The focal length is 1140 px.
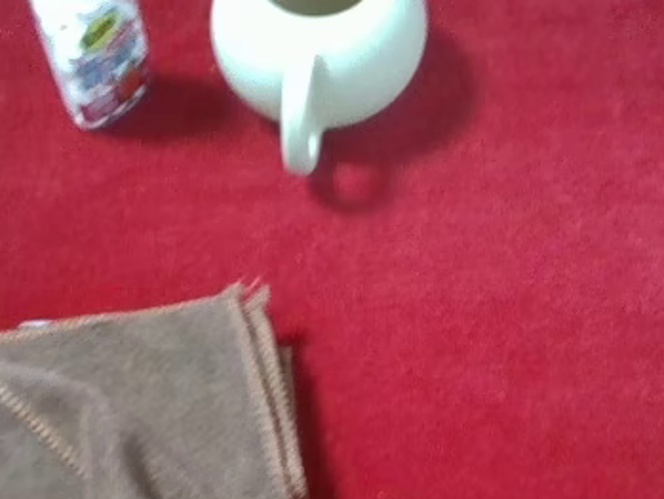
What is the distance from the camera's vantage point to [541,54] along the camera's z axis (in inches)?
20.43

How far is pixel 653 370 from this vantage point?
0.43m

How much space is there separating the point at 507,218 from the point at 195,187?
0.13 metres

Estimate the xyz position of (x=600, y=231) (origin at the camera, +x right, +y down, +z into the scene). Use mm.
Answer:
(109, -7, 463)

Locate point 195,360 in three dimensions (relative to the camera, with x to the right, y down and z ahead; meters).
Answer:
(-0.049, 0.040, 0.411)

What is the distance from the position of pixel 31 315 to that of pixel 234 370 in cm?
9.3

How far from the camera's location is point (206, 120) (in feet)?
1.65

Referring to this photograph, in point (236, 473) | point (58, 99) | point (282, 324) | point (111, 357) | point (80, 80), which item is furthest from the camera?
point (58, 99)

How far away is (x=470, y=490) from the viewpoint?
1.316ft

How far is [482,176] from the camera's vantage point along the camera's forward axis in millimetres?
481

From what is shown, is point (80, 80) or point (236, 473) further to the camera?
point (80, 80)

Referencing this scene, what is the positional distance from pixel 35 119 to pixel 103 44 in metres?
0.06

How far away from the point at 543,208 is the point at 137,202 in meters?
0.17

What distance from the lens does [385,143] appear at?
19.39 inches

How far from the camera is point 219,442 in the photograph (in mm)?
391

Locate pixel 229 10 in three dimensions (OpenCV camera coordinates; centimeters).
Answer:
(-4.0, -9.4, 46.1)

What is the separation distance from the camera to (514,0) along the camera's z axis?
0.54m

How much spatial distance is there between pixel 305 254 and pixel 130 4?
123mm

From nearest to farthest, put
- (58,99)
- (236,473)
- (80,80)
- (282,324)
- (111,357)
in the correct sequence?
(236,473) < (111,357) < (282,324) < (80,80) < (58,99)

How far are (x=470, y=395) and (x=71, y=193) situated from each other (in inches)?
7.34

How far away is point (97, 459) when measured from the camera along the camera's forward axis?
1.205ft

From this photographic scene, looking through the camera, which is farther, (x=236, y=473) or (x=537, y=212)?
(x=537, y=212)

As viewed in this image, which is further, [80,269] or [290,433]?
[80,269]
